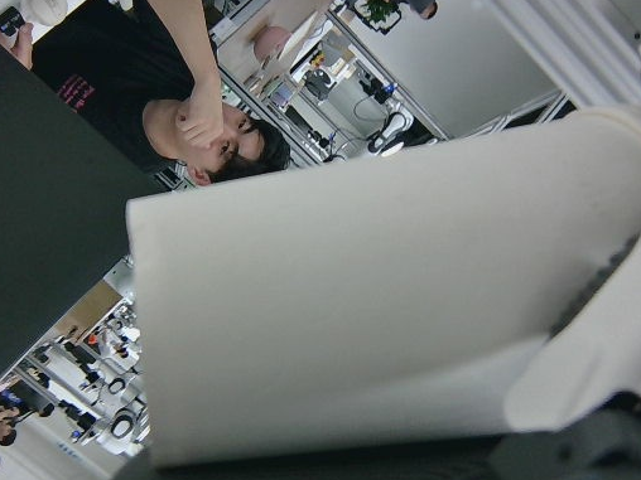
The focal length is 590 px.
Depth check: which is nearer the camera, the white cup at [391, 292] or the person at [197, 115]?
white cup
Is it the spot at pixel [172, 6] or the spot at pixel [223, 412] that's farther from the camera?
spot at pixel [172, 6]
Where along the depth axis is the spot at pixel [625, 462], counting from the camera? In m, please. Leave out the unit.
0.072
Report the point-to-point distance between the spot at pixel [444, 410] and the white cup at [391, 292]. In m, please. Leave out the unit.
0.021
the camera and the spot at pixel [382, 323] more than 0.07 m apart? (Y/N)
Y
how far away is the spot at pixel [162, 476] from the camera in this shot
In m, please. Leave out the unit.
0.096
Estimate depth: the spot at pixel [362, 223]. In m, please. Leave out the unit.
0.100
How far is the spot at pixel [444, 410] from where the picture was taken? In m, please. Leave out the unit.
0.095
